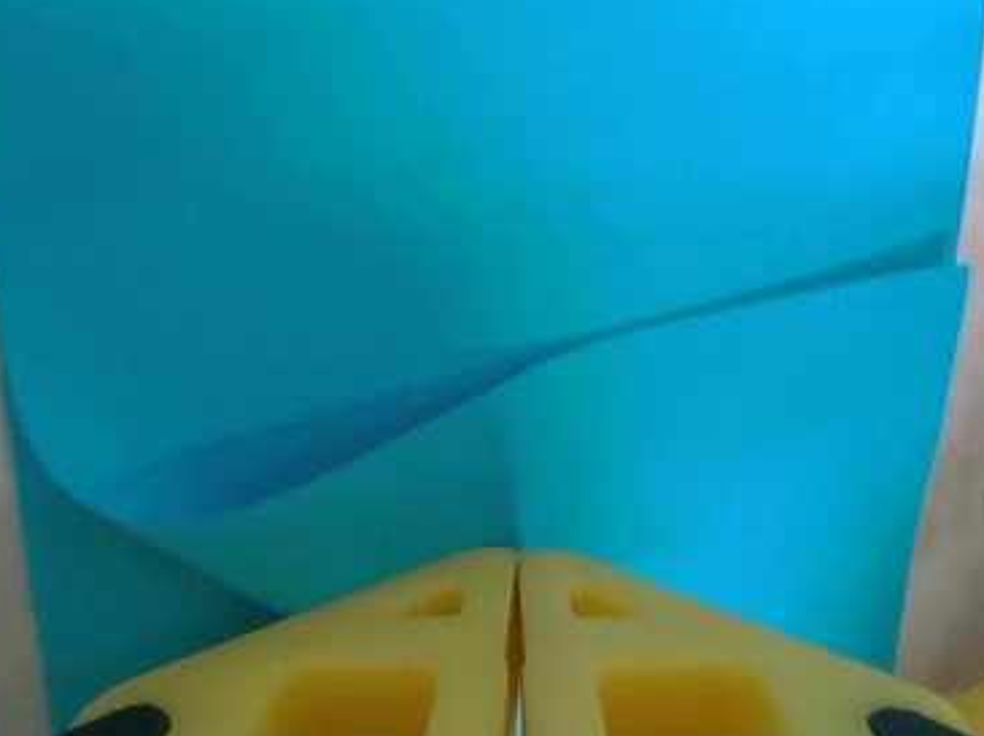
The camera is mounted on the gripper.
Relative to the jaws, the side-to-side position of the sheet at pixel (473, 41) is 3 mm to the left.
Moving straight along its axis, the tool tip reaches the level of the sheet at pixel (473, 41) after 7 mm.
To face the sheet at pixel (473, 41) head-on, the arm should shift in its camera frame up.
